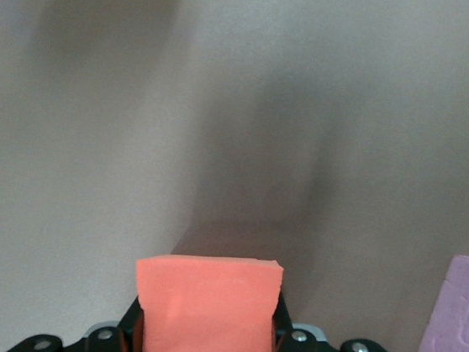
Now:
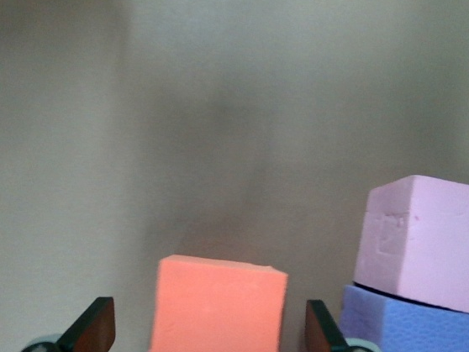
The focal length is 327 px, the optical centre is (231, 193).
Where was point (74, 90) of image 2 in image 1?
[135, 87]
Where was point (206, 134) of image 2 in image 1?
[270, 158]
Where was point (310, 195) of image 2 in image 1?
[380, 248]
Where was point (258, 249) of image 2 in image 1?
[308, 300]
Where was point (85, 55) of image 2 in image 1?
[152, 50]
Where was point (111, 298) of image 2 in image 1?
on the gripper
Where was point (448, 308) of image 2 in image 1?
out of view
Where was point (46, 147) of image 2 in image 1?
[97, 145]
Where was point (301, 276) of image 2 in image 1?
hidden
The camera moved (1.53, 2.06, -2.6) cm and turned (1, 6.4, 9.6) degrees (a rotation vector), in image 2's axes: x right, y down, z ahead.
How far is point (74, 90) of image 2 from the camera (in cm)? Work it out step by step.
Match in image 1: (135, 87)
Lens distortion: small
Without the rotation = (135, 87) rotated by (-1, -6.4, -9.6) degrees = (78, 110)
Shift in y = 110 − 90 = 20 px
Pixels from centre = 110 − 193 = -83 px
Depth = (focal length × move down − pixels from centre × move ahead) / shift = (327 × 2.06 − (-83) × (-2.6)) / 20 = (673.62 − 215.8) / 20 = 457.82 / 20 = 22.9 cm
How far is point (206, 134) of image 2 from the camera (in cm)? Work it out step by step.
Match in image 1: (270, 158)
Lens distortion: small
Without the rotation = (270, 158) rotated by (-1, -6.4, -9.6) degrees = (228, 161)
Shift in y = 161 − 134 = 27 px
Pixels from centre = 161 − 193 = -32 px
Depth = (focal length × move down − pixels from centre × move ahead) / shift = (327 × 2.06 − (-32) × (-2.6)) / 27 = (673.62 − 83.2) / 27 = 590.42 / 27 = 21.9 cm
